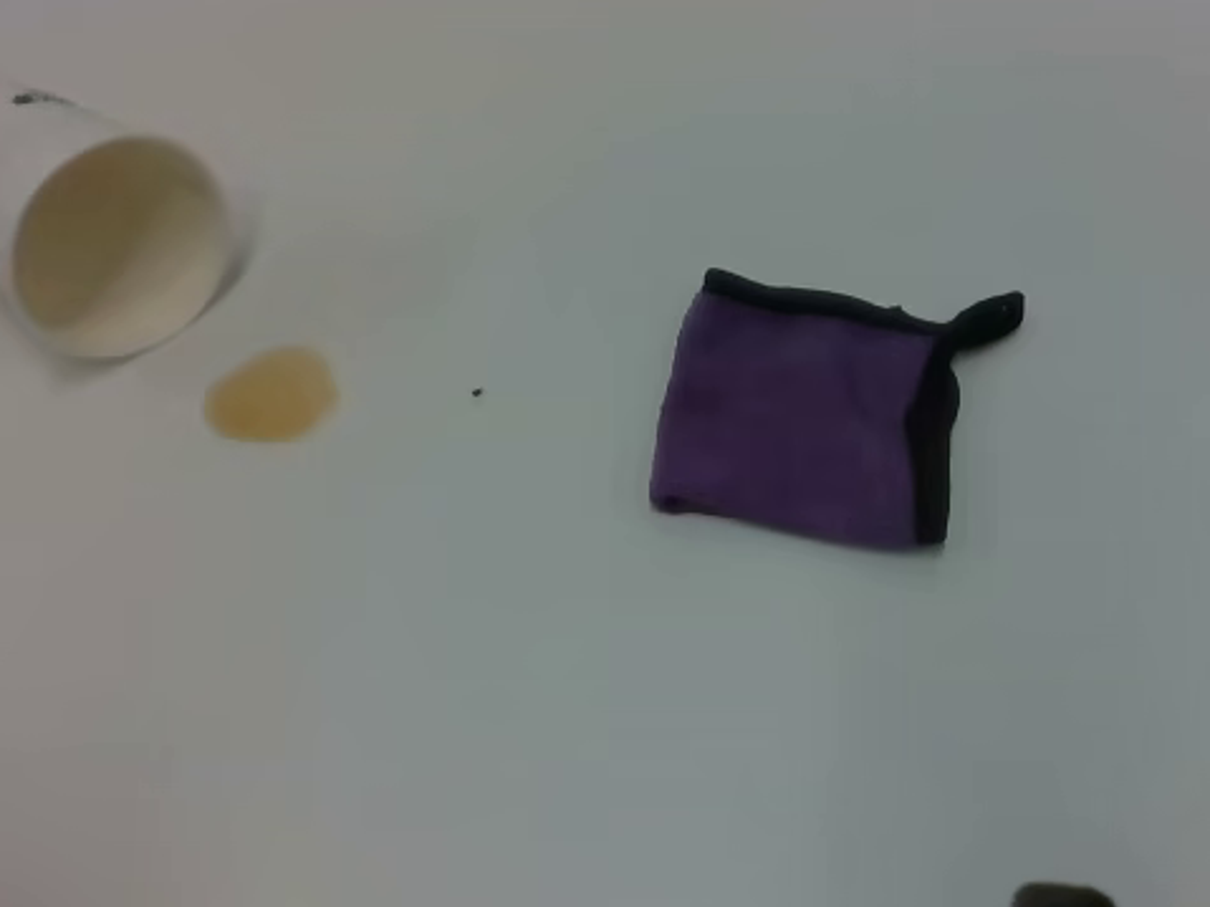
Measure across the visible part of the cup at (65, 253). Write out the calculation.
Real size ≈ 8.8 cm
Edges: (34, 334), (116, 125)
Size in the image = sqrt((116 - 34)^2 + (334 - 125)^2) = 225 px
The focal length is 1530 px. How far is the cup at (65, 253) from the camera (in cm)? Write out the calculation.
Distance = focal length * real size / size in the image = 1530 * 8.8 / 225 = 59.8 cm
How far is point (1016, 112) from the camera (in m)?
0.692
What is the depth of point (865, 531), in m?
0.561
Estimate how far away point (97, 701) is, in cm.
52.4
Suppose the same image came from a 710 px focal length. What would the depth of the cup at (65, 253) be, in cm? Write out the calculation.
Distance = focal length * real size / size in the image = 710 * 8.8 / 225 = 27.8 cm
